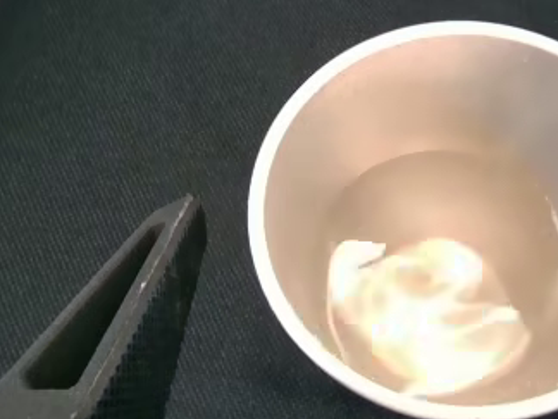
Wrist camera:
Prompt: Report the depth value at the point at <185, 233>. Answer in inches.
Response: 4.6in

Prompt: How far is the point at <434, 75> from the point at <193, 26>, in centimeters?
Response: 17.6cm

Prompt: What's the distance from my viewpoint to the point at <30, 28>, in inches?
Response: 11.0in

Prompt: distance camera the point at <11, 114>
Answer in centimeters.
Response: 25.9cm

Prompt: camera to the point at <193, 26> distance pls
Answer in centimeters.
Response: 26.4cm

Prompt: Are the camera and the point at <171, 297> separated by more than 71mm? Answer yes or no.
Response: yes

